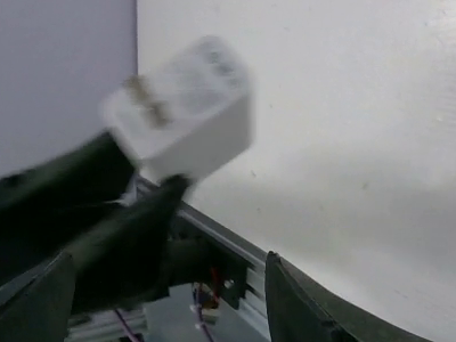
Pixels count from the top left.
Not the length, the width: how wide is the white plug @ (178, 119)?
About 5.2 centimetres.

